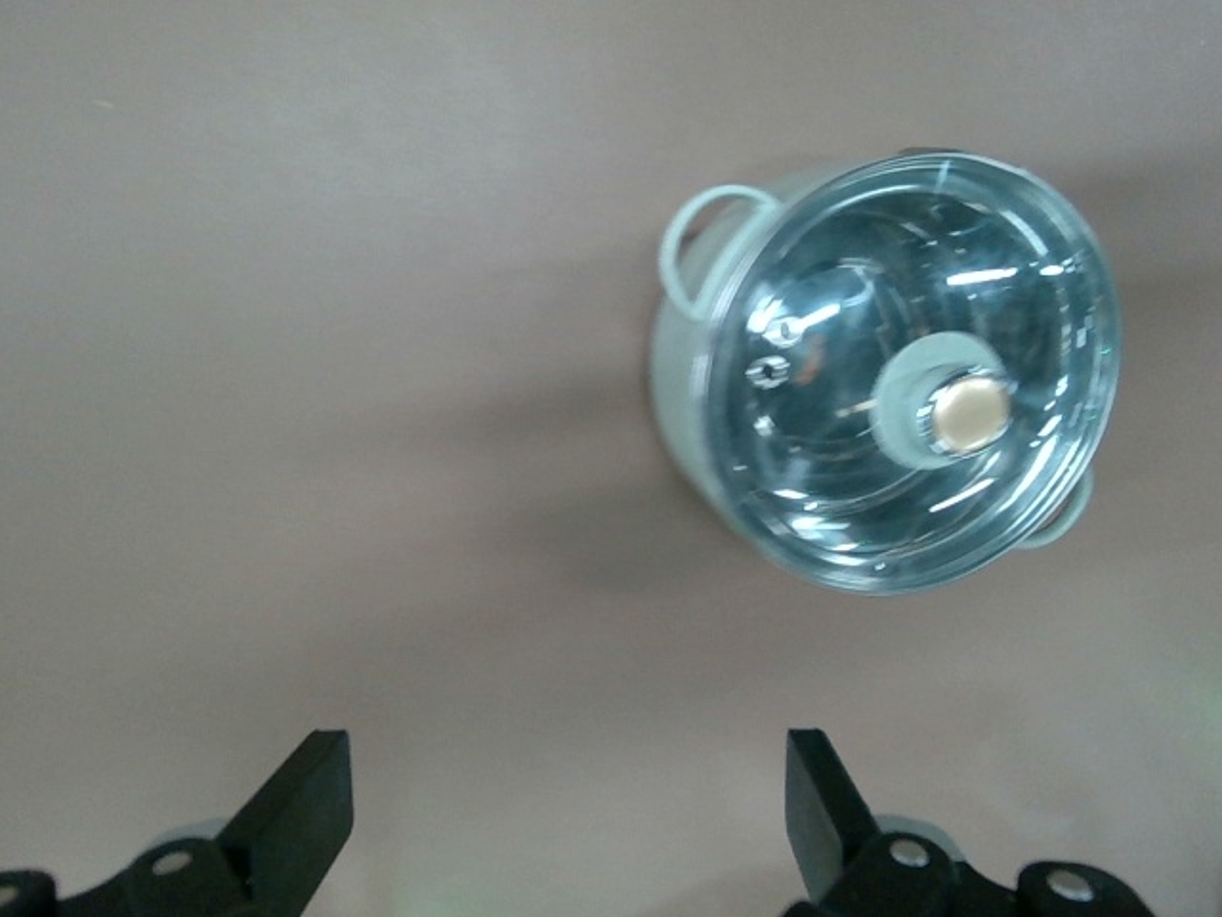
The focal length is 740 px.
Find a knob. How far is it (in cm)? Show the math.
Pixel: (970, 411)
Endpoints: (970, 379), (970, 451)
Apparent size = 451 − 379 = 72 px
True size ≈ 3.4 cm
Depth = focal length × true size ÷ apparent size = 740 × 3.4 ÷ 72 = 34.9 cm
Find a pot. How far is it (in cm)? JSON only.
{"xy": [890, 383], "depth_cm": 35.6}
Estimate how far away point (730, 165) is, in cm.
48.0
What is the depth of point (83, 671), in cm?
51.3
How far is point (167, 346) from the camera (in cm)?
46.2
